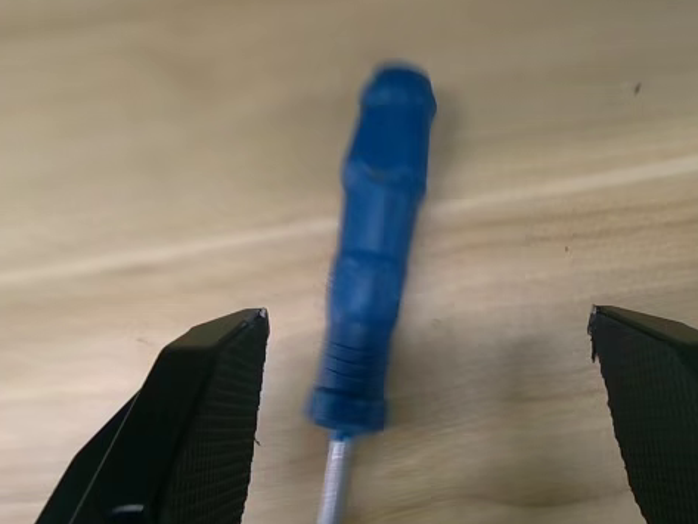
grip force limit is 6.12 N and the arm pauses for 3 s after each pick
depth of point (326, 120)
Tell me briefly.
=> Maybe 164 millimetres.
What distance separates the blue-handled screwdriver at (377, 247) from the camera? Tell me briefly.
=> Depth: 137 millimetres.
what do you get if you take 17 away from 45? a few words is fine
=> 28
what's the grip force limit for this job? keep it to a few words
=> 6.12 N
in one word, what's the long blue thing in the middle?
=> screwdriver
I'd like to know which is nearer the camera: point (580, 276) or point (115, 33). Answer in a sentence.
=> That's point (580, 276).
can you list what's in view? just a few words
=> screwdriver, wooden surface, two gripper fingers
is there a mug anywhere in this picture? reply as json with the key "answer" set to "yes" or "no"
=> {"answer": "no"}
